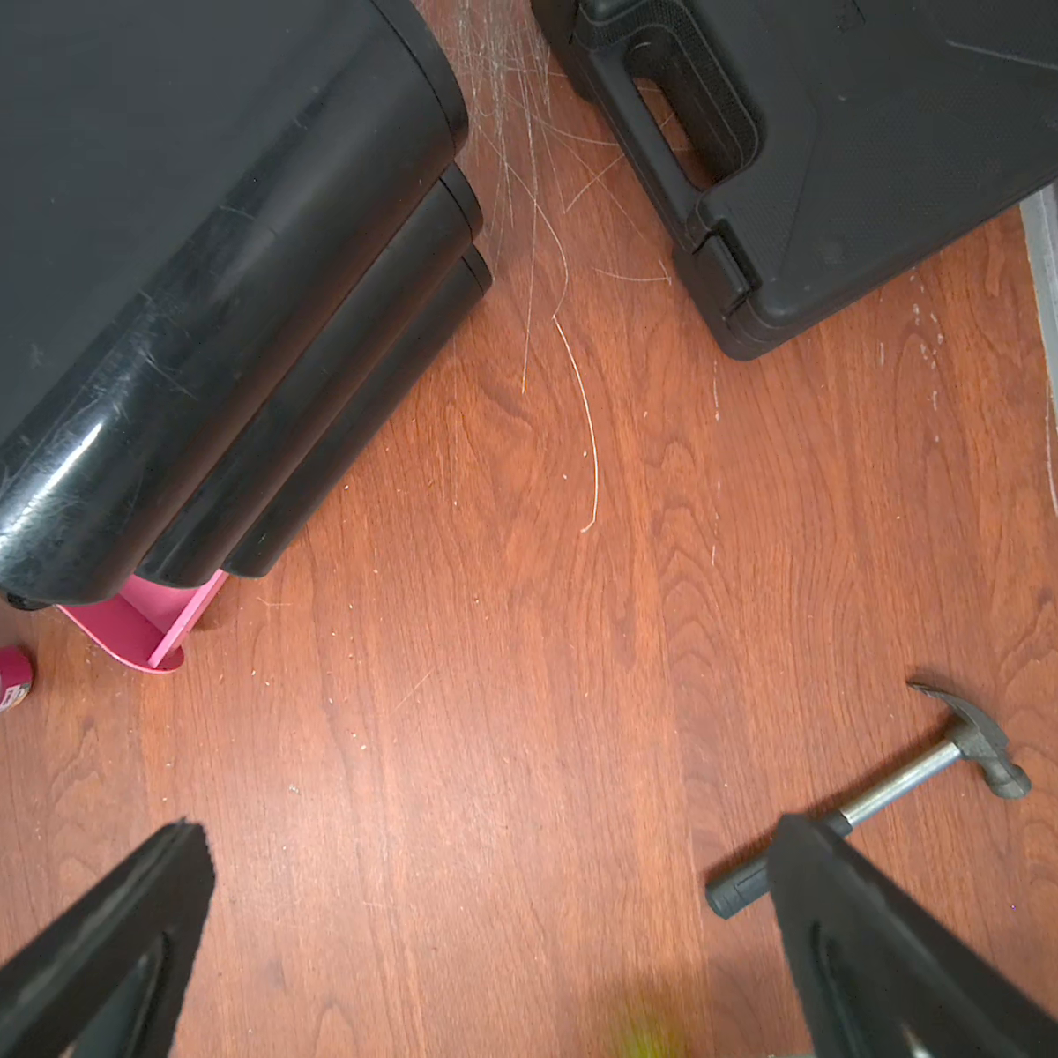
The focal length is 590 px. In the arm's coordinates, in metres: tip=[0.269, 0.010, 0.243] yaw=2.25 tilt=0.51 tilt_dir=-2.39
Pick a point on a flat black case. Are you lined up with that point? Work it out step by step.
Flat black case: pixel (849, 155)
Where the gripper would land: (518, 642)
Offset right in the picture ≈ 0.145 m
Offset up in the picture ≈ 0.208 m
Picture right, in the arm's axes = (cos(yaw), sin(yaw)) = (cos(2.25), sin(2.25)) = (-0.628, 0.778)
Picture up, in the arm's axes = (-sin(yaw), cos(yaw)) = (-0.778, -0.628)
Move = offset right · picture right + offset up · picture up = 0.145 · (-0.628, 0.778) + 0.208 · (-0.778, -0.628) = (-0.253, -0.018) m
New position = tip + move = (0.269, 0.010) + (-0.253, -0.018) = (0.016, -0.008) m
Distance to move = √((-0.253)² + (-0.018)²) = 0.254 m
Lined up (within 0.02 m)? 0.254 ≥ 0.02, so no
